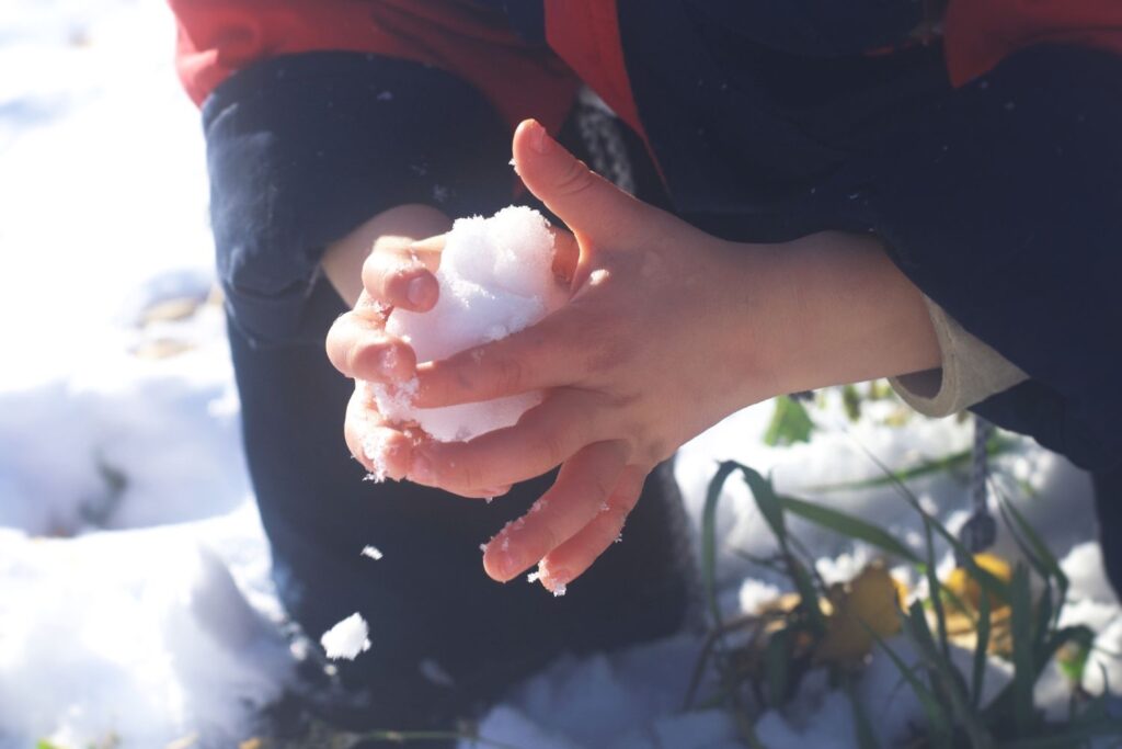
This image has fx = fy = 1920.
1. Does the spot at pixel (691, 89) appear deeper in the image than the snowball located at (478, 314)?
yes
2. Find the depth of the beige sleeve cuff. Use centimetres.
approx. 53.8 centimetres
3. Does the spot at pixel (370, 90) sit beyond the 100 centimetres mark from the camera?
no
4. 100 centimetres — is the spot at pixel (256, 143) closer than that to the camera?
yes
